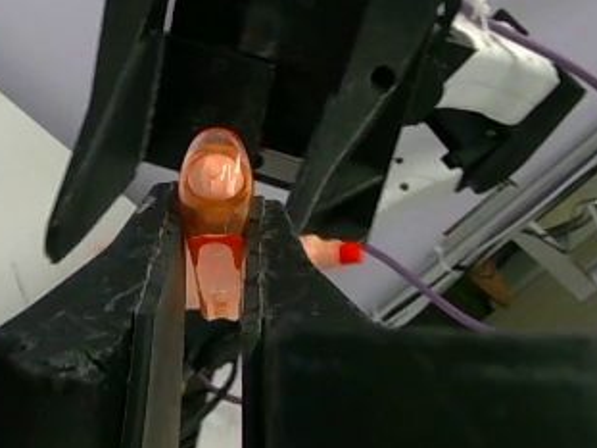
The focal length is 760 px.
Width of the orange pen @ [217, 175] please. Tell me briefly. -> The orange pen @ [217, 175] measures 0.4 inches across.
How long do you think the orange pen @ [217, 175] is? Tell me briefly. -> Along its longest axis, the orange pen @ [217, 175] measures 1.4 inches.
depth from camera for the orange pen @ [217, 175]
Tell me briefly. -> The orange pen @ [217, 175] lies at roughly 4.8 inches from the camera.
